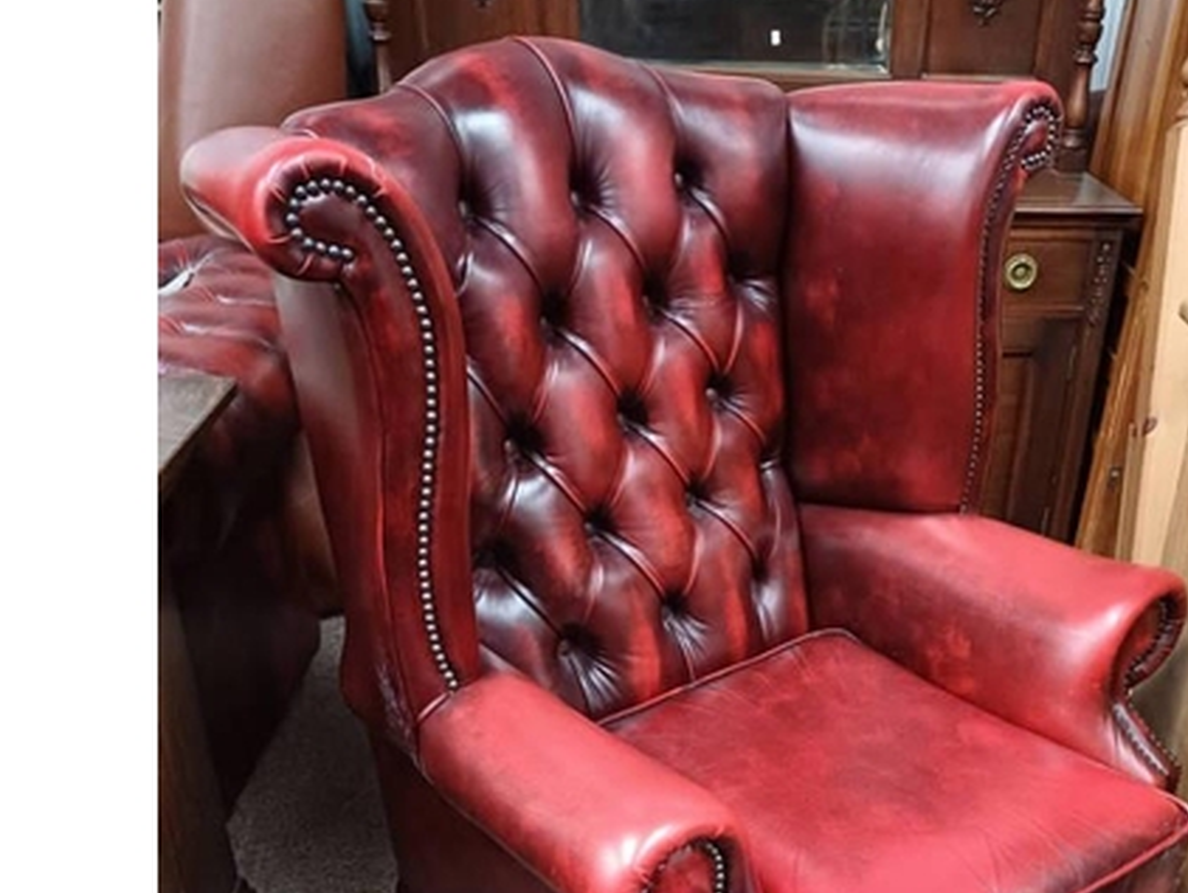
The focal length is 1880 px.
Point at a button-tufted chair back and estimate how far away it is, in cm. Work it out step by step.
Pixel: (620, 353)
Opposite edges: (316, 454), (1043, 159)
Span in pixels = sqrt((1043 - 316)**2 + (454 - 159)**2) = 785 px
Actual span ~ 68.7 cm
Distance = focal length * actual span / span in pixels = 1880 * 68.7 / 785 = 164.5 cm
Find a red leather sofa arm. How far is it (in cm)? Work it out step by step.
Pixel: (1006, 621)
Opposite edges: (803, 533), (1175, 762)
Span in pixels = sqrt((1175 - 803)**2 + (762 - 533)**2) = 437 px
Actual span ~ 39.0 cm
Distance = focal length * actual span / span in pixels = 1880 * 39.0 / 437 = 167.8 cm
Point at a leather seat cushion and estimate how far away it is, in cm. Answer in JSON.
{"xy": [916, 846], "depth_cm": 149.0}
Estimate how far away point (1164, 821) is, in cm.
155.4
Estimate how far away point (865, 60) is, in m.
2.24
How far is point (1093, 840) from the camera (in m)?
1.52
